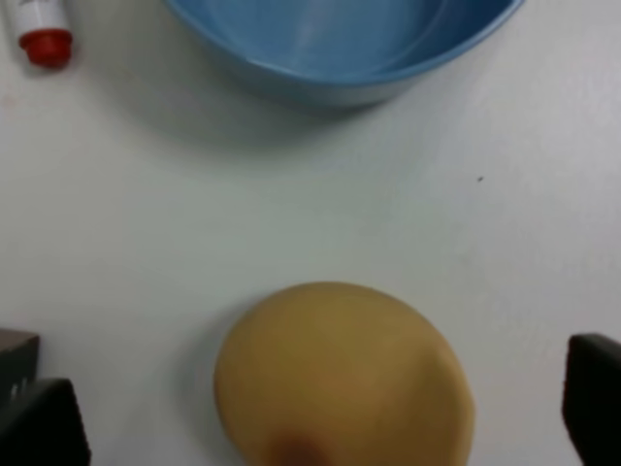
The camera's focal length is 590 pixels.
Q: Report the depth value at the spot at (406, 238).
a. 8.4in b. 4.1in
A: a
Q: Guess how far the spot at (293, 173) is from the lens.
a. 5.4in b. 13.0in c. 8.4in d. 20.1in
A: c
Q: How far from the camera would you say the spot at (209, 147) is?
a. 3.1in b. 5.1in c. 8.3in
A: c
